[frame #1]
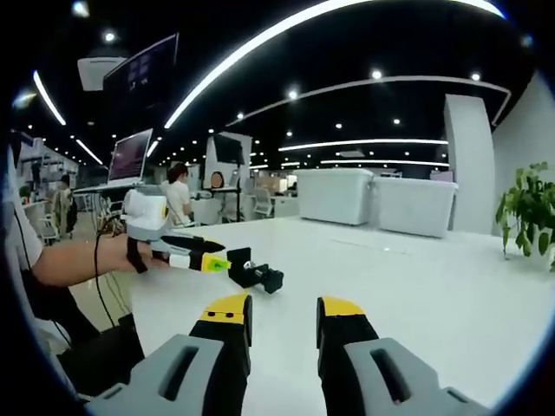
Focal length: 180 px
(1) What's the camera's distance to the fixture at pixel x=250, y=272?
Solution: 27.7 cm
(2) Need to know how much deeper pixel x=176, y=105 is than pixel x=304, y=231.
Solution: 229.2 cm
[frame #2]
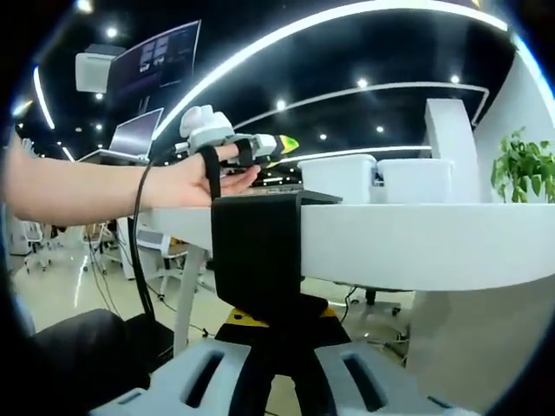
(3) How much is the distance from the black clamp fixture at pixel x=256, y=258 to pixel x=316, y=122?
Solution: 437.2 cm
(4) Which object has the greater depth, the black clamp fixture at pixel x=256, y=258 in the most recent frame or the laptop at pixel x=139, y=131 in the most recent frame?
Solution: The laptop
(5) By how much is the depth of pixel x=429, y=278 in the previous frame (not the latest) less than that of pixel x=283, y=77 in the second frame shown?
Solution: 221.8 cm
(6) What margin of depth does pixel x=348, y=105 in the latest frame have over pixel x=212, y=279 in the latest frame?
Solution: 143.4 cm
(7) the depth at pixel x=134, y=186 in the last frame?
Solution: 15.7 cm
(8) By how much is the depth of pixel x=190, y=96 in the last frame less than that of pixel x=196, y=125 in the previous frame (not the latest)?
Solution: 204.8 cm
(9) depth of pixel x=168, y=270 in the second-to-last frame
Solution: 29.0 cm
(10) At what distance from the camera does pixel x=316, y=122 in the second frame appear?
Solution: 387.4 cm
